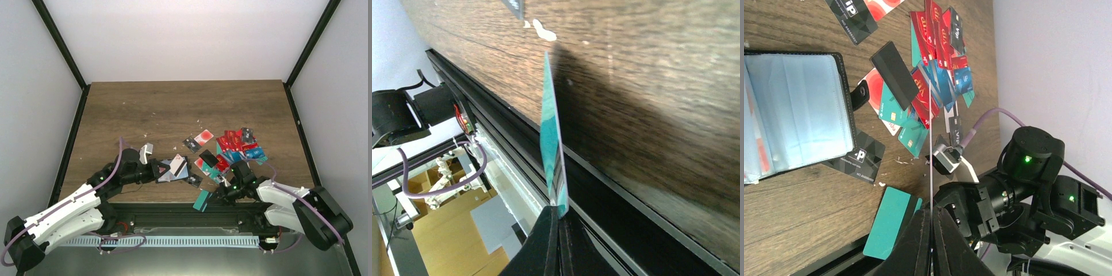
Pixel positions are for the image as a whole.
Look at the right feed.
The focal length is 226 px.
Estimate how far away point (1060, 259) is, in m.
0.38
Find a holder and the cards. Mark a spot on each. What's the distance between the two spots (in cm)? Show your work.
Holder: at (795, 115), depth ≈ 19.6 cm
Cards: at (936, 46), depth ≈ 40.7 cm
Offset in the image plane ≈ 19.7 cm
Depth offset = 40.7 − 19.6 = 21.1 cm
Straight-line distance = √(offset in the image plane² + depth offset²) = √(19.7² + 21.1²) = 28.9 cm
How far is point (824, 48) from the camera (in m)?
0.23
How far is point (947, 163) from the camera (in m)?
0.32
